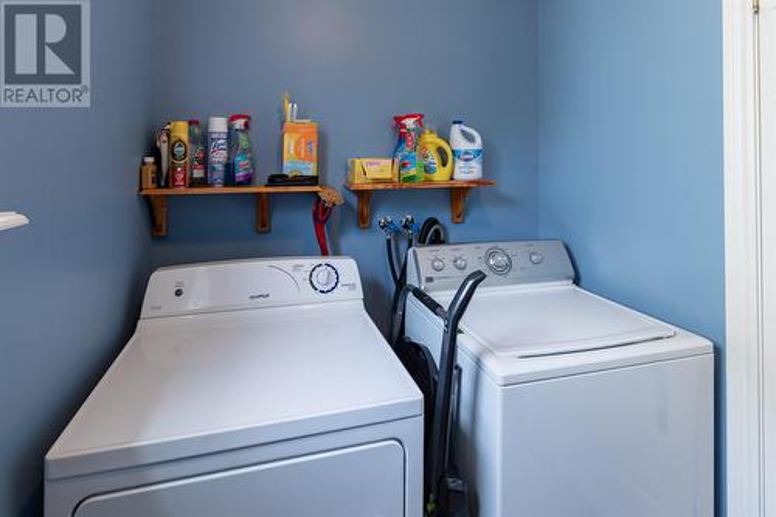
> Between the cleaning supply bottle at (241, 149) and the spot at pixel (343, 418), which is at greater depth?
The cleaning supply bottle at (241, 149)
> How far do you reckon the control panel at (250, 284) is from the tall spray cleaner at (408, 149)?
0.76 metres
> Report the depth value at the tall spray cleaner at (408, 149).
2.05 metres
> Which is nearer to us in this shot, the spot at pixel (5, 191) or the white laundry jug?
The spot at pixel (5, 191)
